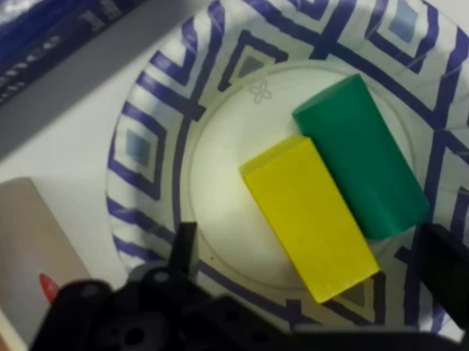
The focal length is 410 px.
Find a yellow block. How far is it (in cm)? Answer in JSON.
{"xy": [291, 185], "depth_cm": 15.7}
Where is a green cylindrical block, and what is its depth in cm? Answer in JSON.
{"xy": [338, 117], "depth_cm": 16.0}
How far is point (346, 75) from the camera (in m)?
0.173
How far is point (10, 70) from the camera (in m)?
0.142
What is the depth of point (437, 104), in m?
0.159
